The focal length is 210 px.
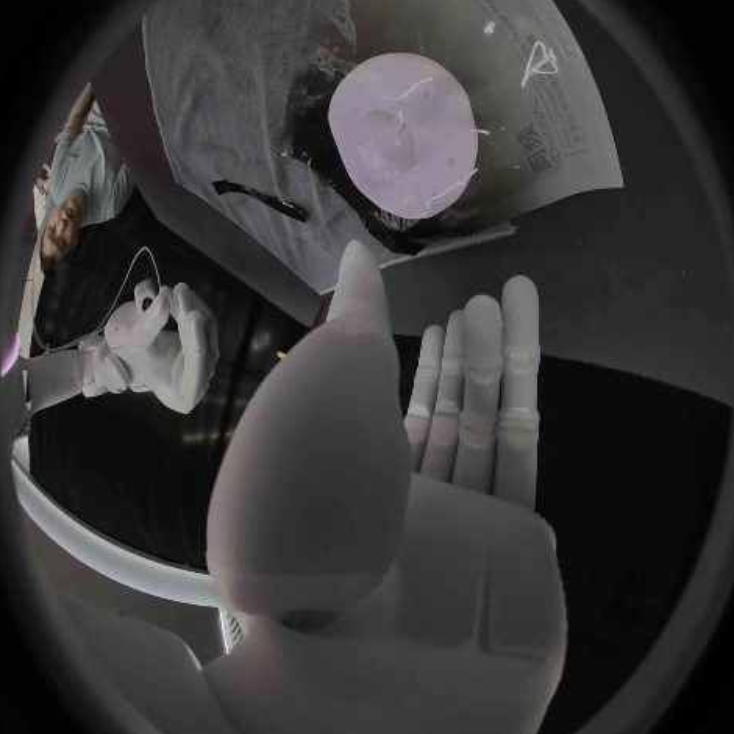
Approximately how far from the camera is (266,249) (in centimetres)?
30.2

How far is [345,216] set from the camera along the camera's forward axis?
166 mm

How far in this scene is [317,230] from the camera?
0.203 meters

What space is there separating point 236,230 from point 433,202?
1.071ft

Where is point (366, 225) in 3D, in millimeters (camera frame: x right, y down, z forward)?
(-1, -87, 149)

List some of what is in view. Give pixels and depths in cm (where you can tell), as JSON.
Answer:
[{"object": "packet", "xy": [406, 135], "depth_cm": 8.6}, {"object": "mat", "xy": [231, 89]}]

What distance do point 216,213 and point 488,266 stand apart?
1.243 feet

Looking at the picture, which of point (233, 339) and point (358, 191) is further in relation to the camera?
point (233, 339)

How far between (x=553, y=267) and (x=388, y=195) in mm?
121

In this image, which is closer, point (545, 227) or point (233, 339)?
point (545, 227)

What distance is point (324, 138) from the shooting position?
0.341ft

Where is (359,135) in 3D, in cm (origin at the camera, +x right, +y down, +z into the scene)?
(-0.5, -10.9, 9.5)

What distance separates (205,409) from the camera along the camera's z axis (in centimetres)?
99.9

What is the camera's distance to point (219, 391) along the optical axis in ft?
3.427

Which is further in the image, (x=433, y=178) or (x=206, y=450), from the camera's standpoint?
(x=206, y=450)

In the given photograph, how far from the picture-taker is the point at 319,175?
13.4cm

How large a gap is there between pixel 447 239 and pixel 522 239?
0.054m

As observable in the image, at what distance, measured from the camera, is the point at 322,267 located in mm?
274
